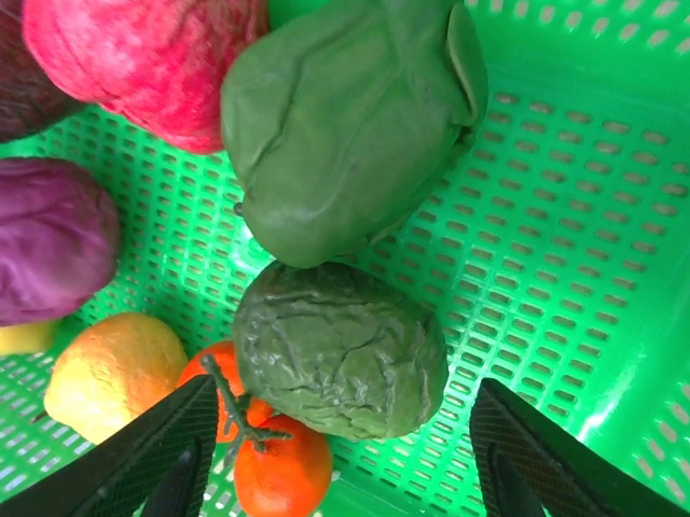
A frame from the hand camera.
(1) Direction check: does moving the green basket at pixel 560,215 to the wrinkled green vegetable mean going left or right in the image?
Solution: Left.
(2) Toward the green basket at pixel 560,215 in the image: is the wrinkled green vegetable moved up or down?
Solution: Up.
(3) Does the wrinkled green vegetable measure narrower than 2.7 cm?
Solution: No.
